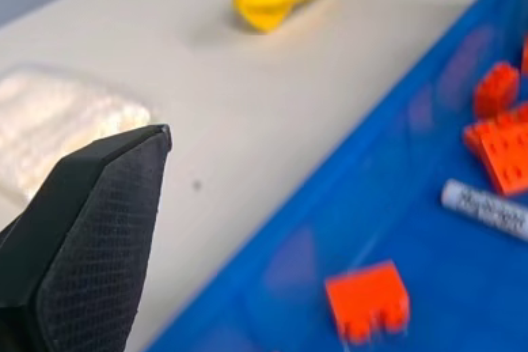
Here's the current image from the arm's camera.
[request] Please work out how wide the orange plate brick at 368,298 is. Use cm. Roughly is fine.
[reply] 3
